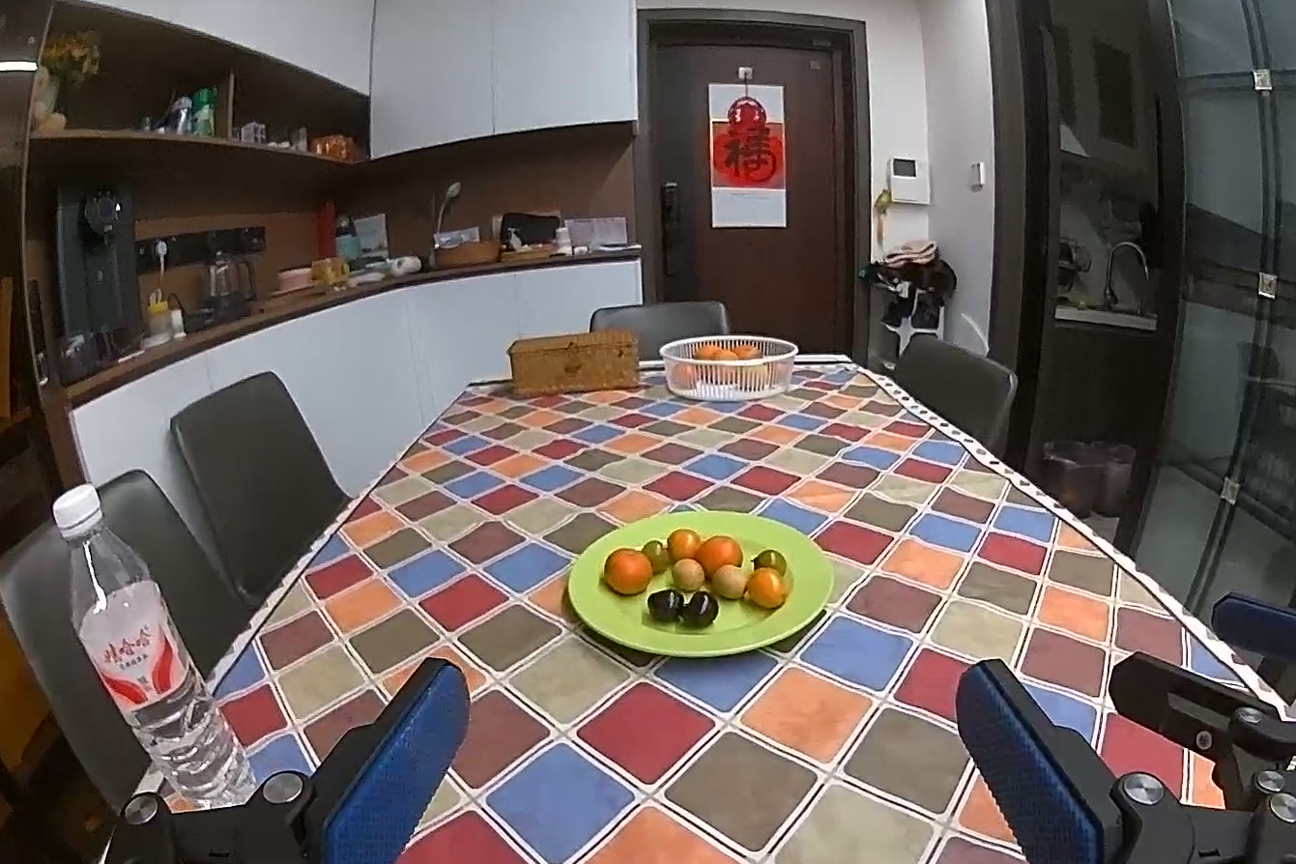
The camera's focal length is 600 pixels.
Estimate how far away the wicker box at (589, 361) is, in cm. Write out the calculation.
Physical size ≈ 24.9 cm
Edge pixels: (511, 368), (637, 357)
Size in pixels = √((637 − 511)² + (368 − 357)²) = 126 px
Distance = focal length × physical size / size in pixels = 600 × 24.9 / 126 = 118.6 cm
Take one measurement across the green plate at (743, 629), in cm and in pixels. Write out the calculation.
Physical size ≈ 21.9 cm
Edge pixels: (567, 584), (832, 584)
Size in pixels = 832 − 567 = 265 px
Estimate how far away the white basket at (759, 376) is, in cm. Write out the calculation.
Physical size ≈ 23.2 cm
Edge pixels: (665, 368), (792, 368)
Size in pixels = 792 − 665 = 127 px
Distance = focal length × physical size / size in pixels = 600 × 23.2 / 127 = 109.6 cm
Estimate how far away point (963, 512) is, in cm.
62.8
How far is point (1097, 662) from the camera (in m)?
0.385
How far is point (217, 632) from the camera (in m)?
0.648
